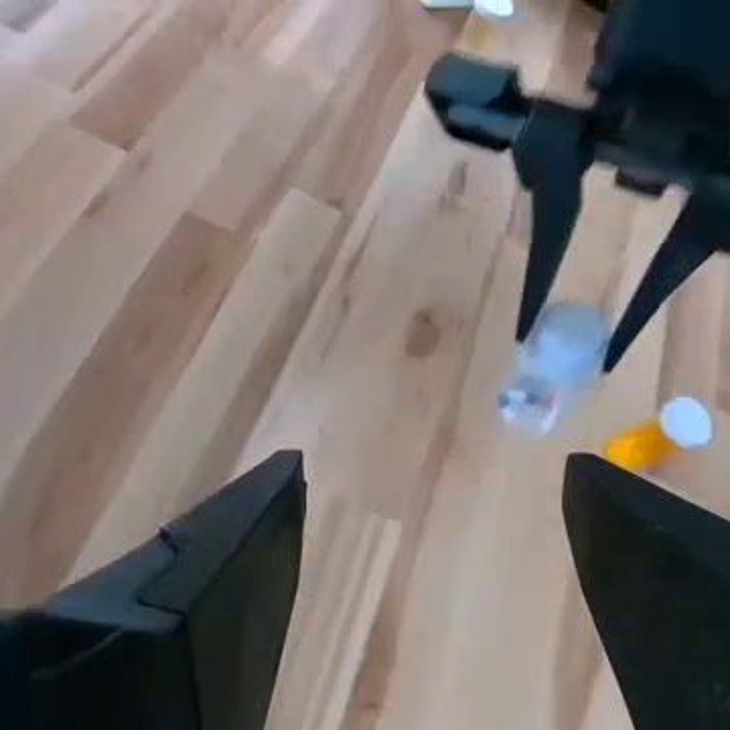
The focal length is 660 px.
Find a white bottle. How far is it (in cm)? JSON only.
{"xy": [560, 353], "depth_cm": 29.7}
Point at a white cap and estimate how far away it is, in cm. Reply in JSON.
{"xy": [682, 416], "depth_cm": 34.0}
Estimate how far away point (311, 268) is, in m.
0.382
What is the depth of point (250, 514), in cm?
8.0
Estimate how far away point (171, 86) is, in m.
0.406
